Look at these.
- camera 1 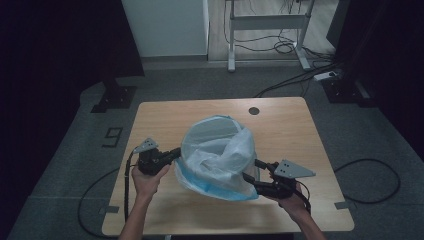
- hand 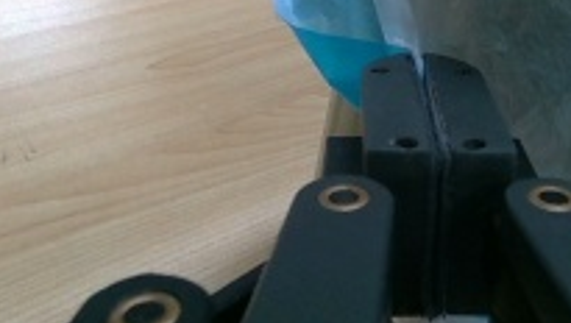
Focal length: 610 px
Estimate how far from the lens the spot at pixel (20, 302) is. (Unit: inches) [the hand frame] 9.4 inches
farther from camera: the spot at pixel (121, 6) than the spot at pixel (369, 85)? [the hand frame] Yes
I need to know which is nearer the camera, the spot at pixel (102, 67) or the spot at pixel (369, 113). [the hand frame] The spot at pixel (369, 113)
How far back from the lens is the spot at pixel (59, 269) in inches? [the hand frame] 9.8 inches
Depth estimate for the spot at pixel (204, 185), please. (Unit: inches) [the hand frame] 11.2 inches
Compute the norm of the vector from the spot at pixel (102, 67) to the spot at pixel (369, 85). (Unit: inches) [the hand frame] 9.6 inches
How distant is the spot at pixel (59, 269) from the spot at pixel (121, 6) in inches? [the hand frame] 6.6 inches
